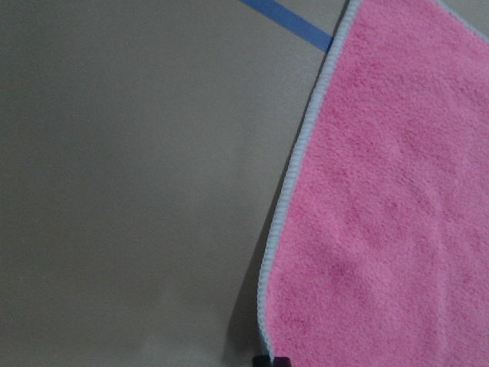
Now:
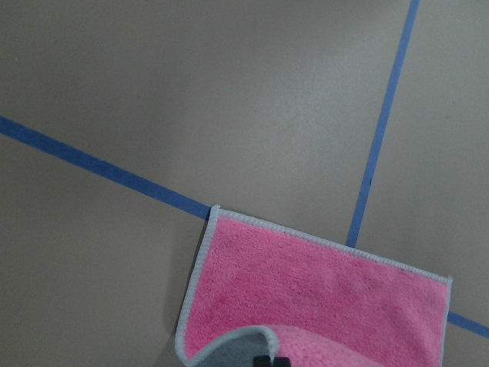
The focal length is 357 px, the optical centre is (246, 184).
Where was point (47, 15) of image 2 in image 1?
out of view
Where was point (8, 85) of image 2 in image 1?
out of view
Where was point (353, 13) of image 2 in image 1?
out of view
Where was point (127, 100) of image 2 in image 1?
out of view
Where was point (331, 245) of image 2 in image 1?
out of view
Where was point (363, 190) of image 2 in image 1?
out of view
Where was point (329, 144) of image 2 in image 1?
out of view
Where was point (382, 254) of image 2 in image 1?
out of view
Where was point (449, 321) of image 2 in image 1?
out of view
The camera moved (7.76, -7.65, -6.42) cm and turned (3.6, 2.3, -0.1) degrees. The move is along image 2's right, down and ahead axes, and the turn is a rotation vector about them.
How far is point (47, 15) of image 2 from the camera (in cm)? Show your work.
Match in image 1: out of view, so can't triangulate
Depth ≈ 24.1 cm
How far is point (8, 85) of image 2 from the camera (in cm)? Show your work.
Match in image 1: out of view, so can't triangulate
Depth ≈ 22.8 cm
